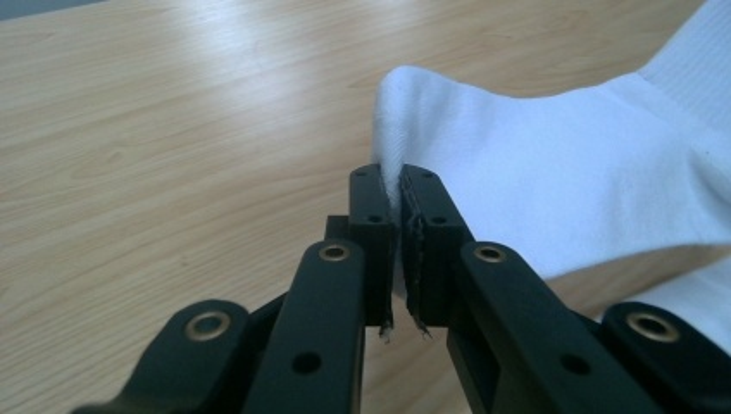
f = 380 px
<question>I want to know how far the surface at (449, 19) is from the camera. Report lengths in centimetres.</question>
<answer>Around 33.1 cm</answer>
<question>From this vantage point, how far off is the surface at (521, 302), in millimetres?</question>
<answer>Around 63 mm</answer>
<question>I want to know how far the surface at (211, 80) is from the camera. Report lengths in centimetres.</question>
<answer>Around 26.7 cm</answer>
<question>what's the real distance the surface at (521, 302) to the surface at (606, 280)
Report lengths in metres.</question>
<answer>Around 0.155 m</answer>
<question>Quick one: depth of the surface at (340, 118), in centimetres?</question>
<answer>Around 24.8 cm</answer>
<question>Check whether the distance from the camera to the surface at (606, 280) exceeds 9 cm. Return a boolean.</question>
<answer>True</answer>
